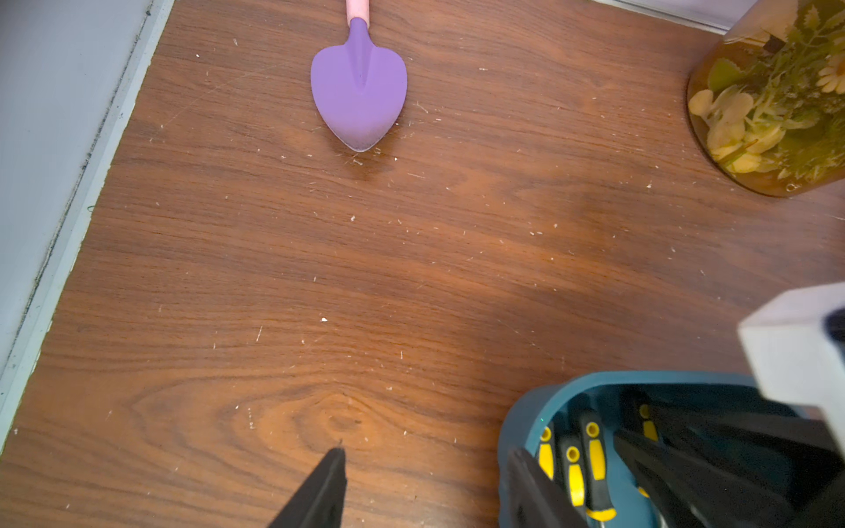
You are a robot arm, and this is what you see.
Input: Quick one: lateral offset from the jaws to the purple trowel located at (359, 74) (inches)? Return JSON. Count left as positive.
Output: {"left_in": 1.9}
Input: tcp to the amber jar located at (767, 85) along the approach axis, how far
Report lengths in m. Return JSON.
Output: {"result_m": 0.191}
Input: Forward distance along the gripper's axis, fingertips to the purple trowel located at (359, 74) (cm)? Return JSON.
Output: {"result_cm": 21.4}
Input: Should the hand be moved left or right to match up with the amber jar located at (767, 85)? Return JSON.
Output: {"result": "right"}
